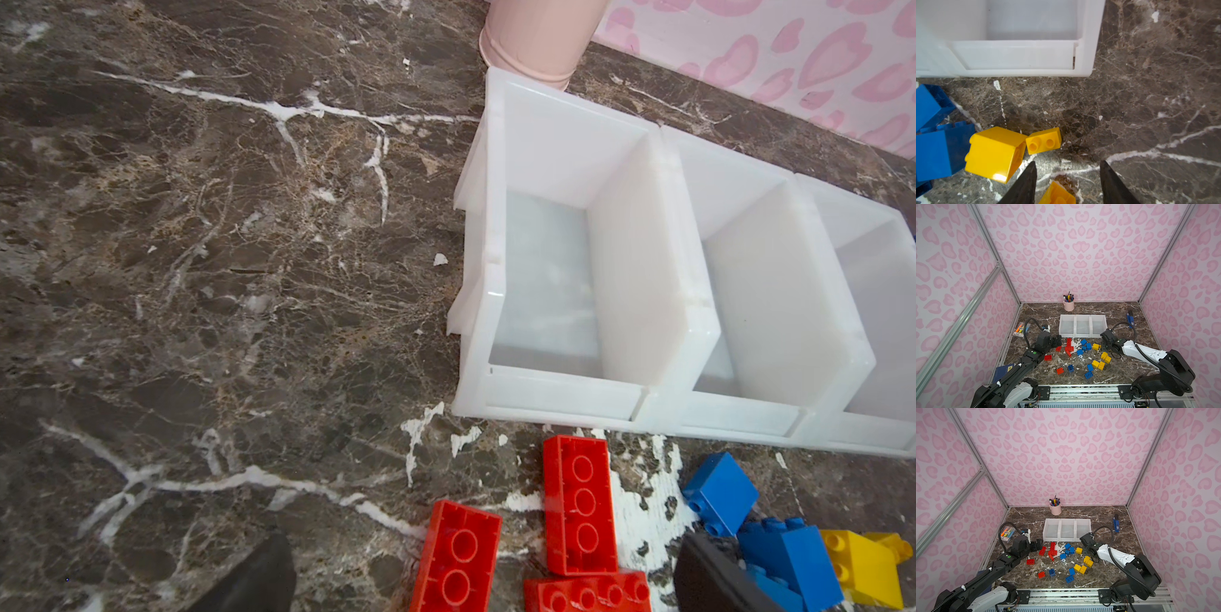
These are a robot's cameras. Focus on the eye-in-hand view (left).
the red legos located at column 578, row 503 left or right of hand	right
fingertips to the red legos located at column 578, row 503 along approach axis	9.5 centimeters
